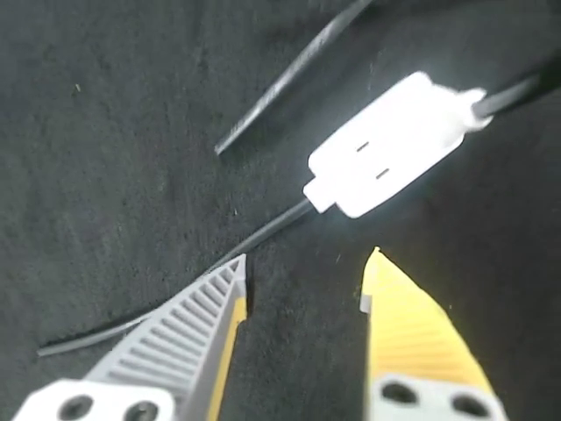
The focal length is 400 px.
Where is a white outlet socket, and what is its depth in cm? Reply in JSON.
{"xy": [386, 157], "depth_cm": 13.7}
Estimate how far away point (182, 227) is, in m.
0.159
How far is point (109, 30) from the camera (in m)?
0.147
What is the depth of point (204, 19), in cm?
14.7
